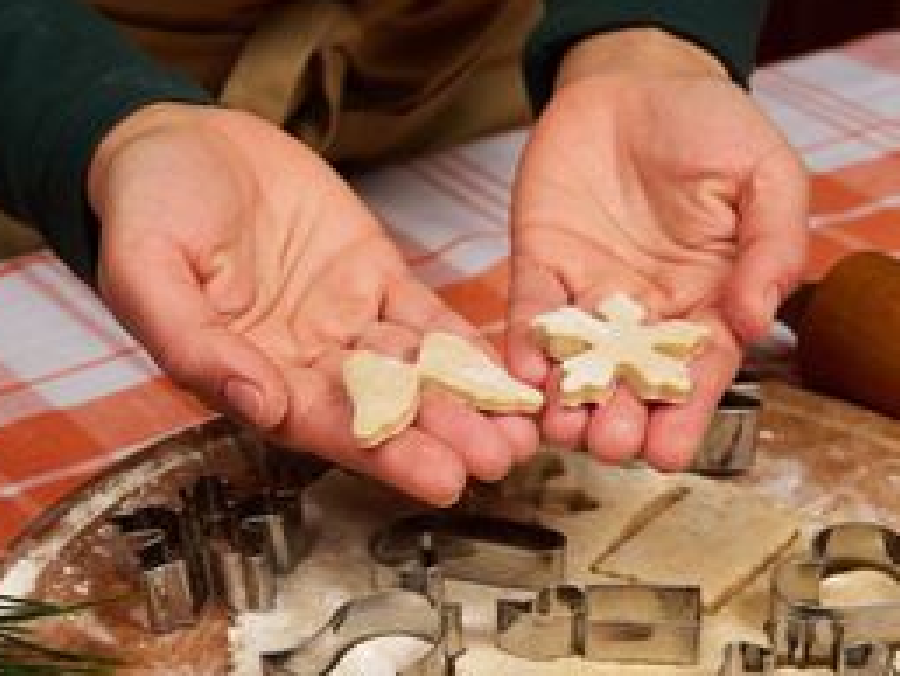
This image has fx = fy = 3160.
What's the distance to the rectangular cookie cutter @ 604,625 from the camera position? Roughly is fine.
997 mm
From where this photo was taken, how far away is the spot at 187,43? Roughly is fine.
1321 mm
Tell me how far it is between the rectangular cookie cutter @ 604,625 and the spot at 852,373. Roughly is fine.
217 mm
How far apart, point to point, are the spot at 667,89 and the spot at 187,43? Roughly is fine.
240 mm
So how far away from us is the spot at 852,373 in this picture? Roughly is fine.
1172 mm
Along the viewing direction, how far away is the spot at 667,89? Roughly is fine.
1186 mm
